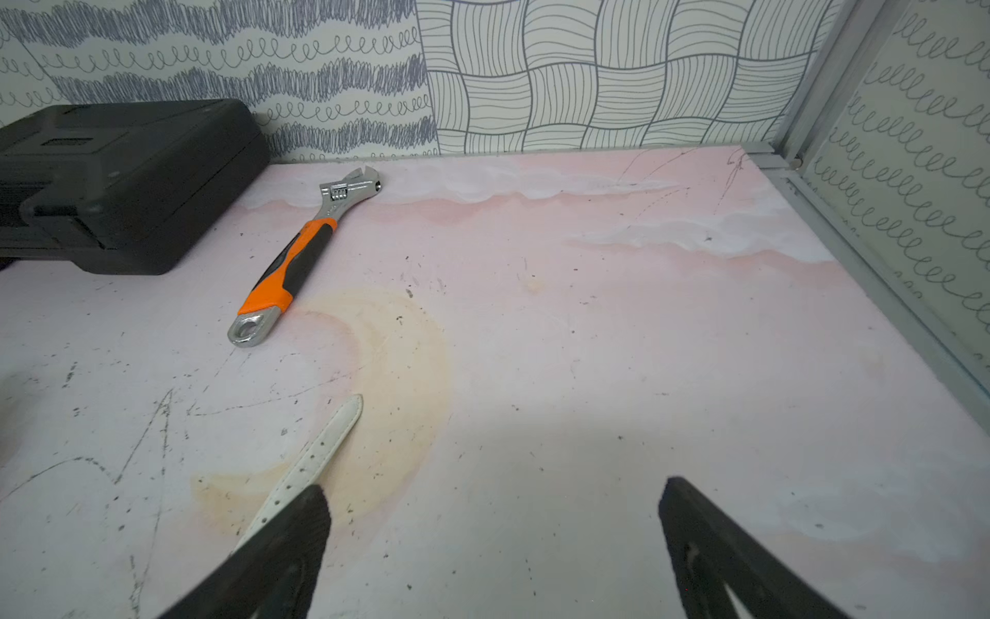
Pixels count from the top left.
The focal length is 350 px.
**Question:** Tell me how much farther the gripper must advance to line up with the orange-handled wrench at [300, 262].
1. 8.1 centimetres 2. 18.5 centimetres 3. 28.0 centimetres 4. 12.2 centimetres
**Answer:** 2

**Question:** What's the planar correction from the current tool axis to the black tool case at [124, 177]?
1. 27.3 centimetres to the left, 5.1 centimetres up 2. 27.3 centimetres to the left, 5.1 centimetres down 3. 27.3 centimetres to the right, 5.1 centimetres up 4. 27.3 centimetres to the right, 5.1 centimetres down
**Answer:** 1

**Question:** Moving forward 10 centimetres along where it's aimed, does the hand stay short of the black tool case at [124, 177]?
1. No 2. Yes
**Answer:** 2

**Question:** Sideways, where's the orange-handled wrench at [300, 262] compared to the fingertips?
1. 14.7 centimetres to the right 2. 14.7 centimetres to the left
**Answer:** 2

